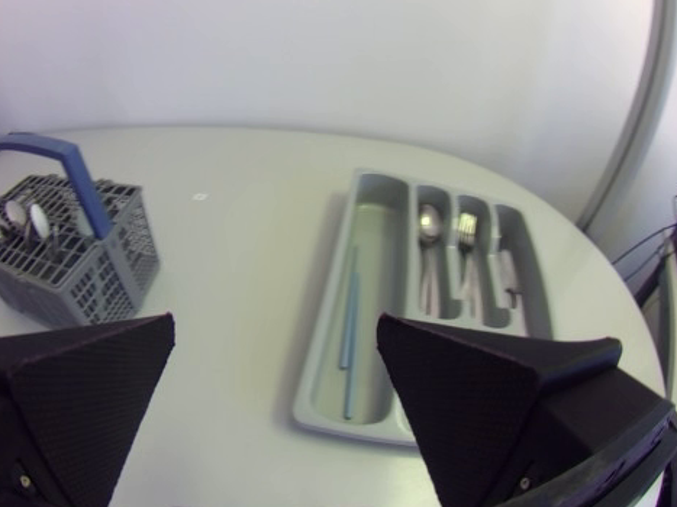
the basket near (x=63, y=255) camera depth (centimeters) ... 22
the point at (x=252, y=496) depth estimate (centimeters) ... 22
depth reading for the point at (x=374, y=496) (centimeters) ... 23
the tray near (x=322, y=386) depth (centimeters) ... 30
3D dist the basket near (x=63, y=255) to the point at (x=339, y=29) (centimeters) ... 60
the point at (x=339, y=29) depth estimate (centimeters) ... 53
